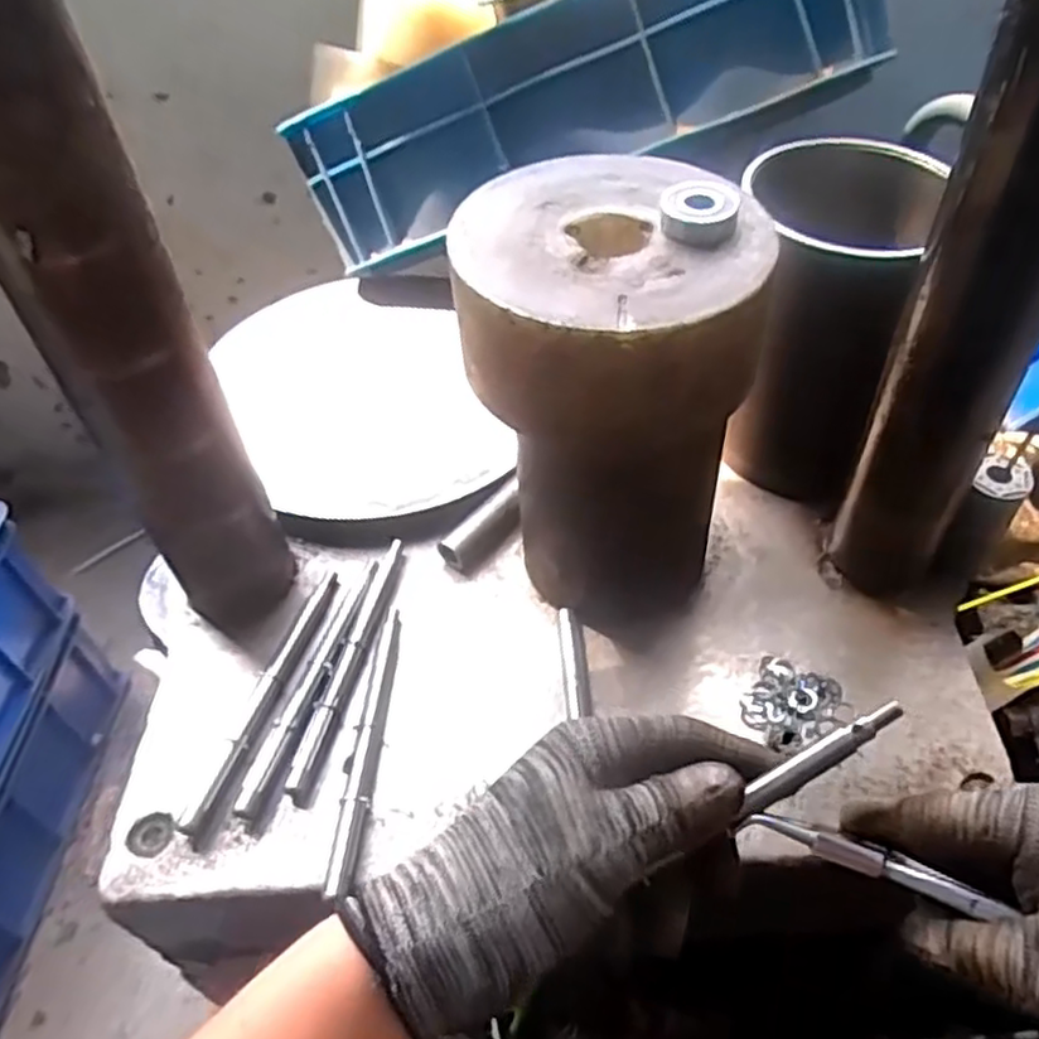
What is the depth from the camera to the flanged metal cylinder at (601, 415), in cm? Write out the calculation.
Opposite edges: (613, 153), (613, 627)
Real size across the line of sight ≈ 25.6 cm
Apparent size = 627 - 153 = 474 px
Focal length ≈ 850 px
Distance = focal length × real size / apparent size = 850 × 25.6 / 474 = 45.9 cm
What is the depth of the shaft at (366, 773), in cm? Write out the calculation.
Opposite edges: (391, 611), (341, 900)
Real size across the line of sight ≈ 15.4 cm
Apparent size = √((391 - 341)² + (900 - 611)²) = 293 px
Distance = focal length × real size / apparent size = 850 × 15.4 / 293 = 44.7 cm
